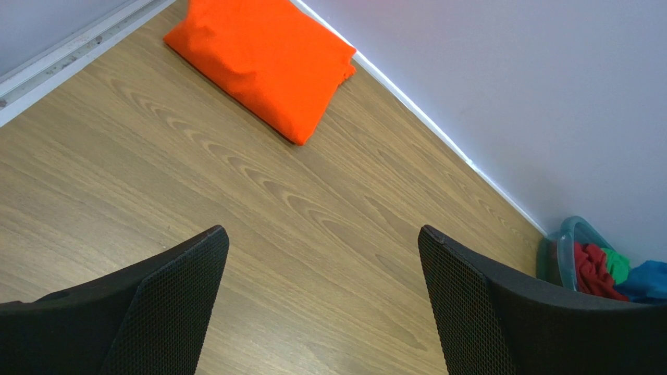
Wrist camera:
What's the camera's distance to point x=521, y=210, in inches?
I'd say 30.1in.

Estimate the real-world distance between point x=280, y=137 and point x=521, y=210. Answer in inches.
roughly 23.5in

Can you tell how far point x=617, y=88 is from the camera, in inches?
Roughly 21.7in from the viewpoint.

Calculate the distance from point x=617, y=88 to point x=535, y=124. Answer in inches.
It's about 4.9in.

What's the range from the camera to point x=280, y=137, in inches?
It's 18.0in away.

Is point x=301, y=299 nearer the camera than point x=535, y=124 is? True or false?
True

